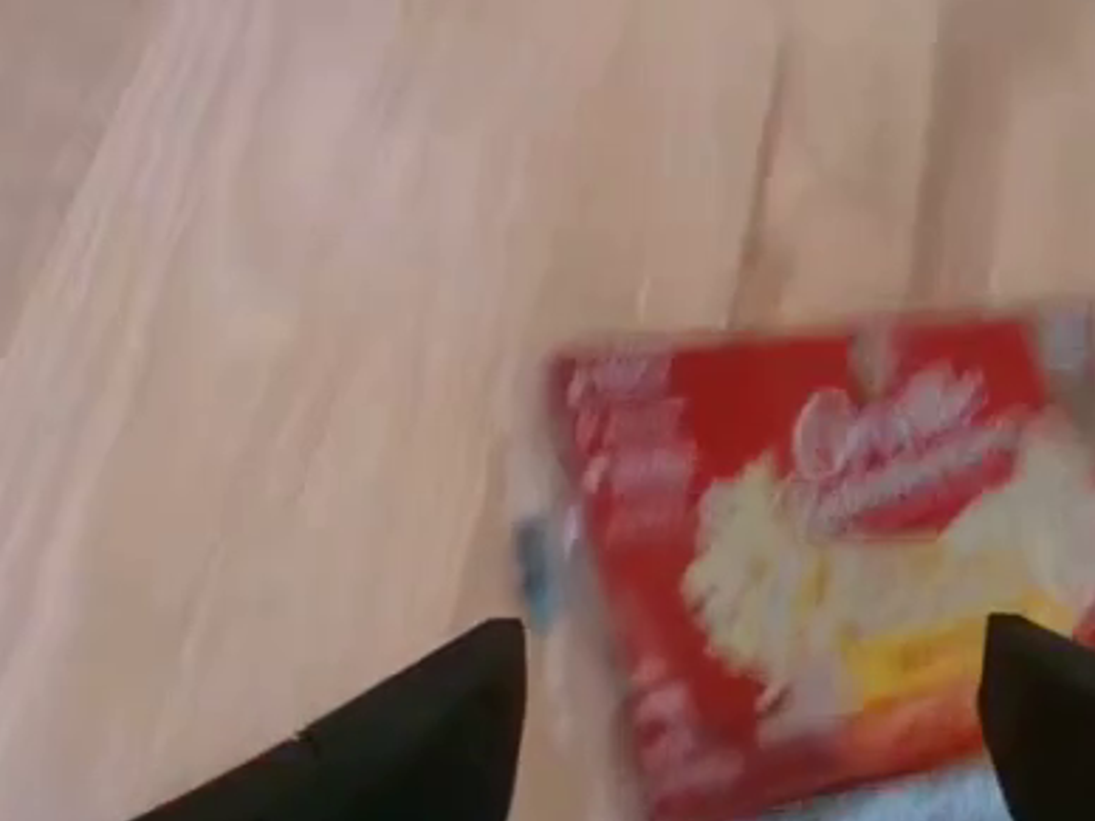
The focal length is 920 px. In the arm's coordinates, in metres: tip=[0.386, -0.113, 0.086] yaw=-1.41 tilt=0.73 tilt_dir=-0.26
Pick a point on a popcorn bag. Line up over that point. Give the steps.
Popcorn bag: pixel (850, 486)
Going straight down, the gripper lands at: (580, 727)
Gap right in the picture: about 0.057 m
Gap up in the picture: about 0.054 m
Picture right, in the arm's axes = (cos(yaw), sin(yaw)) = (cos(-1.41), sin(-1.41)) = (0.160, -0.987)
Picture up, in the arm's axes = (-sin(yaw), cos(yaw)) = (0.987, 0.160)
Move = gap right * picture right + gap up * picture up = 0.057 * (0.160, -0.987) + 0.054 * (0.987, 0.160) = (0.062, -0.048) m
Target = tip + move = (0.386, -0.113) + (0.062, -0.048) = (0.448, -0.161) m
Length of the move = sqrt(0.062^2 + (-0.048)^2) = 0.078 m
Lined up before the move (within 0.02 m)? 0.078 >= 0.02, so no
